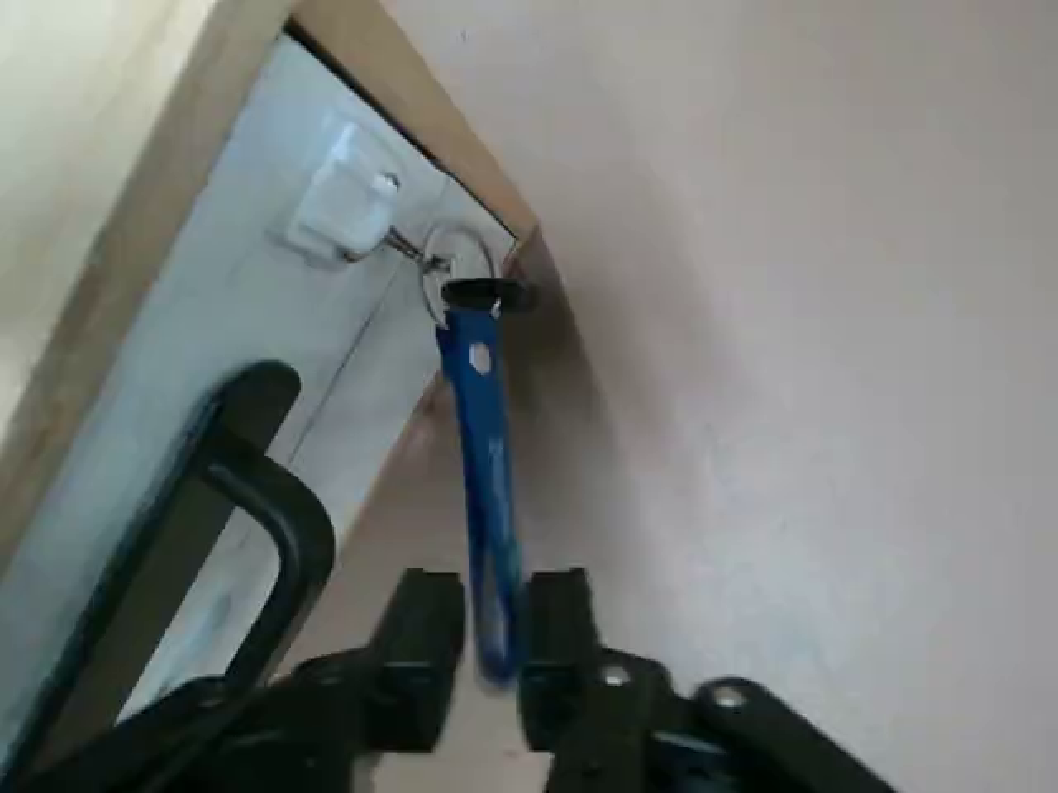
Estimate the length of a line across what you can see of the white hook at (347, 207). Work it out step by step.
Real span ≈ 2.5 cm
Endpoints: (322, 260), (379, 143)
Apparent span = √((379 − 322)² + (260 − 143)²) = 130 px
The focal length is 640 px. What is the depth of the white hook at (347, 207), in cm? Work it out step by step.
Depth = focal length × real span / apparent span = 640 × 2.5 / 130 = 12.3 cm
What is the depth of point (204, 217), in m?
0.093
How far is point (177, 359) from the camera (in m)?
0.106
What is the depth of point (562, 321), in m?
0.280
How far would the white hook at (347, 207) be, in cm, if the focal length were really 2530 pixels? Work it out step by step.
Depth = focal length × real span / apparent span = 2530 × 2.5 / 130 = 48.7 cm
